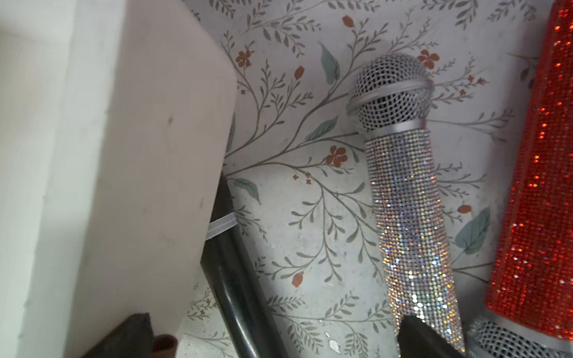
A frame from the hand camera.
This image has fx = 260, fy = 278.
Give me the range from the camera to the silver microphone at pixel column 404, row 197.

16.1 cm

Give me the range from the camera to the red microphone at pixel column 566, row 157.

15.8 cm

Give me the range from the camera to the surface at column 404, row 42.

19.8 cm

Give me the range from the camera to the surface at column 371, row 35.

20.2 cm

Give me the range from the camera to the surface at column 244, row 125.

21.3 cm

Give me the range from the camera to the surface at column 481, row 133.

19.0 cm

